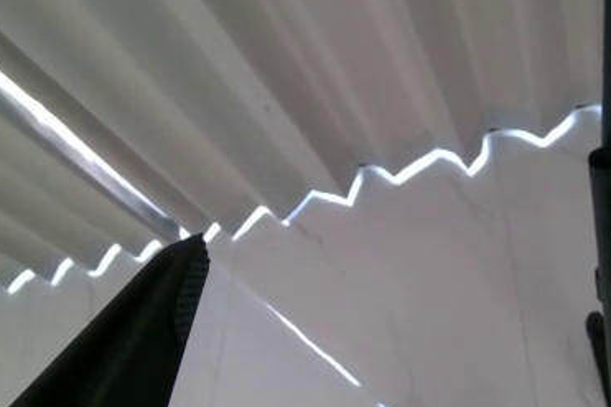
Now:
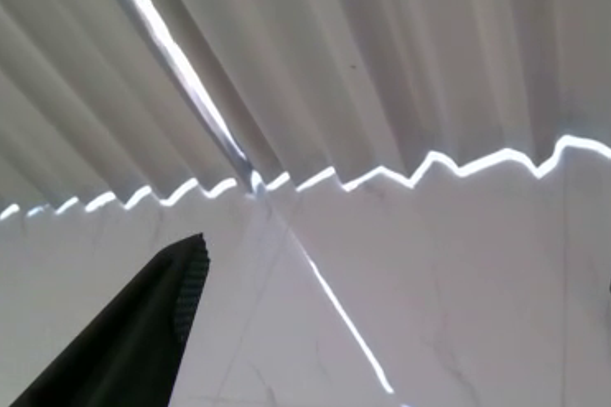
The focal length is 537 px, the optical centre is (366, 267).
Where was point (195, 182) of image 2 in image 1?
[118, 248]
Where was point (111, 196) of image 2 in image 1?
[30, 275]
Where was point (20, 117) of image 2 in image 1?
out of view
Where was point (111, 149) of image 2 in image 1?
[17, 232]
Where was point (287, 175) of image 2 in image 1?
[217, 225]
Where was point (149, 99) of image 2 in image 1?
[47, 182]
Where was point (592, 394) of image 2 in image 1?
out of view
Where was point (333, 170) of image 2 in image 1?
[265, 209]
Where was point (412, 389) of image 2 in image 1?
out of view
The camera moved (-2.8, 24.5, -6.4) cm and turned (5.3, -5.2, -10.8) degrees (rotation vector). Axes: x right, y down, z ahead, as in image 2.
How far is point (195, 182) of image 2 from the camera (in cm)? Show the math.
In image 1: (118, 248)
Lens distortion: small
With the camera's turn undone = (118, 248) rotated by (-5.3, 5.2, 10.8) degrees = (178, 257)
Shift in y = 257 - 182 = 75 px
Pixels from centre = 257 - 267 = -10 px
Depth = (focal length · move down - pixels from centre · move ahead) / shift = (537 · 24.5 - (-10) · (-6.4)) / 75 = (13156.5 - 64) / 75 = 13092.5 / 75 = 174.6 cm
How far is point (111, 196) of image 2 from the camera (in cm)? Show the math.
In image 1: (30, 275)
Lens distortion: small
With the camera's turn undone = (30, 275) rotated by (-5.3, 5.2, 10.8) degrees = (94, 267)
Shift in y = 267 - 196 = 71 px
Pixels from centre = 267 - 267 = 0 px
Depth = (focal length · move down - pixels from centre · move ahead) / shift = (537 · 24.5 - 0 · (-6.4)) / 71 = (13156.5 - 0) / 71 = 13156.5 / 71 = 185.3 cm
